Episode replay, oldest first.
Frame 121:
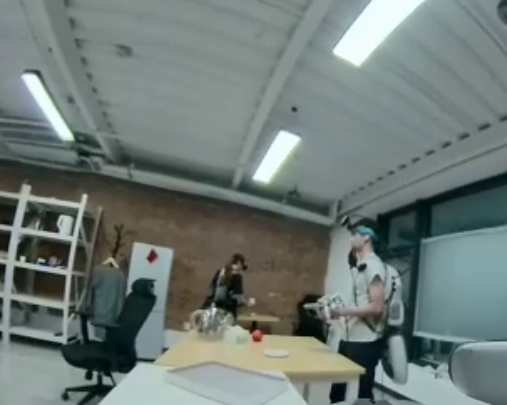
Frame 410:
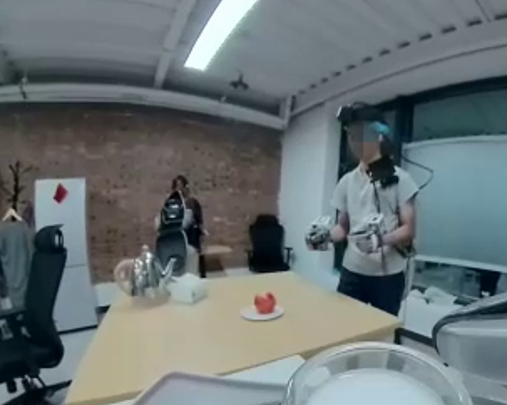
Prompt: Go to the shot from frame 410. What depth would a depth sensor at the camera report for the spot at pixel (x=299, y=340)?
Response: approx. 0.66 m

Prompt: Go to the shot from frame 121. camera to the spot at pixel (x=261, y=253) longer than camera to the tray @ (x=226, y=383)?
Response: yep

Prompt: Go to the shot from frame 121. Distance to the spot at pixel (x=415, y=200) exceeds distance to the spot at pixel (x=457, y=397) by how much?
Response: approx. 1.75 m

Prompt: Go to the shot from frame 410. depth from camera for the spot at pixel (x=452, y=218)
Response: approx. 1.88 m

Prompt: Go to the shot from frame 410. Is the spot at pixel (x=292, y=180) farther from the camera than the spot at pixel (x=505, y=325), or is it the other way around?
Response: the spot at pixel (x=292, y=180)

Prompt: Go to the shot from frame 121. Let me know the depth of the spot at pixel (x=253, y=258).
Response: approx. 4.37 m

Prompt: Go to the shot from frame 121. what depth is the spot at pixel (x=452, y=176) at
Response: approx. 2.24 m

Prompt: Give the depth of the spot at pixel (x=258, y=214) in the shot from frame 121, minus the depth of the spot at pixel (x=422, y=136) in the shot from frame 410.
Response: 2.22 m

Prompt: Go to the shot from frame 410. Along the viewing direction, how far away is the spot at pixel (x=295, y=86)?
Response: approx. 3.52 m

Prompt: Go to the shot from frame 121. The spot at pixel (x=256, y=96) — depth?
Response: approx. 2.60 m

